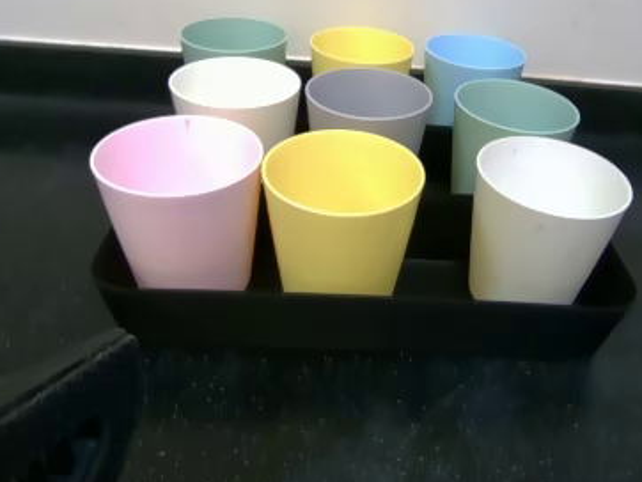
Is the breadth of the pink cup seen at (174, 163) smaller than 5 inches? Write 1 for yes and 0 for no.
1
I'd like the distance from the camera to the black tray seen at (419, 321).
Approximately 28.4 centimeters.
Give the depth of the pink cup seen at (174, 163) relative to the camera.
Somewhere near 30.6 centimeters.
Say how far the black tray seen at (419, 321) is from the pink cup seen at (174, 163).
approx 15.3 centimeters
